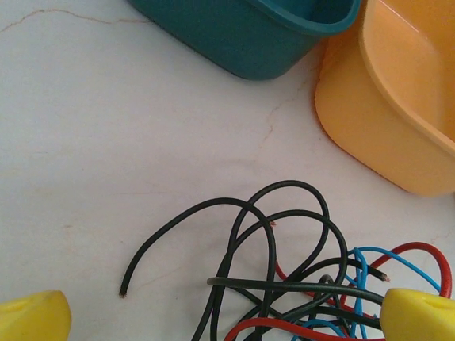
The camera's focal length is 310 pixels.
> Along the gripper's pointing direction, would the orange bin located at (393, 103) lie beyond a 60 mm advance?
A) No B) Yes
B
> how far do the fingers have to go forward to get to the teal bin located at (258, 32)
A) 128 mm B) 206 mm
A
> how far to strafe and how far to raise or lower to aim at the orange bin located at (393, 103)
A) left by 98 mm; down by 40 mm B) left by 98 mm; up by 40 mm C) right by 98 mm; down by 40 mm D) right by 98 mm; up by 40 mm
D
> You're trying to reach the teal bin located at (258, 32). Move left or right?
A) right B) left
A
